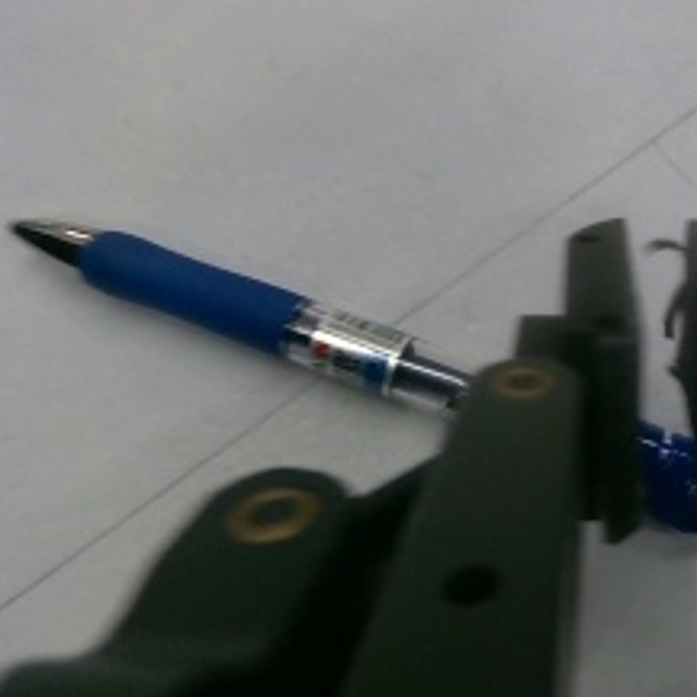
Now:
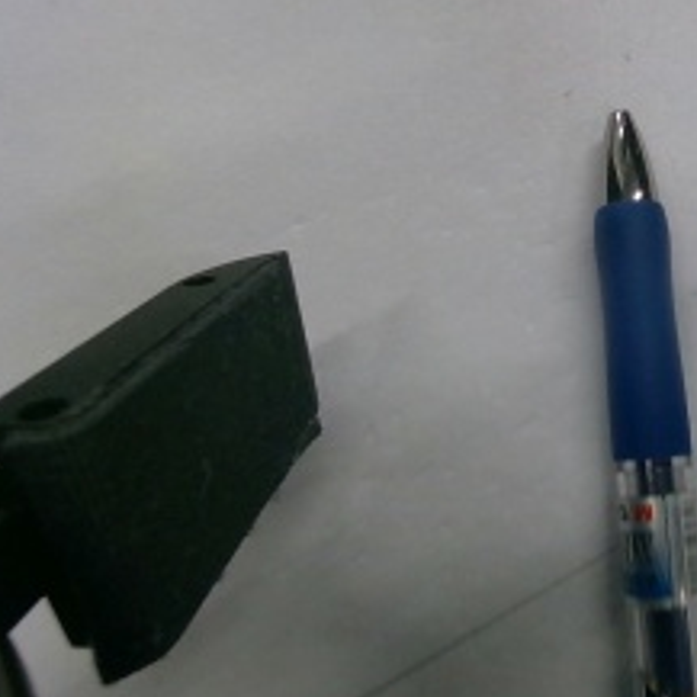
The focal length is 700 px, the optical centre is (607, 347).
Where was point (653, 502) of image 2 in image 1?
moved
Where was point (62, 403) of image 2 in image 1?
on the gripper
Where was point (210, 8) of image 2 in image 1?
out of view
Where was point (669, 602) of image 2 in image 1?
moved
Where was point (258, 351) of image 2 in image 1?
on the gripper
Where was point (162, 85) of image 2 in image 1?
out of view
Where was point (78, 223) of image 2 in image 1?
out of view
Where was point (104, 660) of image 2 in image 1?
on the gripper
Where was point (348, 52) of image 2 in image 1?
out of view
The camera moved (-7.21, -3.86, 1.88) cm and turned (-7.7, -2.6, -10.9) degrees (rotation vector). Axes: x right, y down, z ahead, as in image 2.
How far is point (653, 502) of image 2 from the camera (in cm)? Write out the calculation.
In image 1: it moved, so can't triangulate
Depth: about 10.2 cm
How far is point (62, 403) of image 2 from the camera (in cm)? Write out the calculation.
In image 1: it moves with the camera, so can't triangulate
Depth: about 5.3 cm
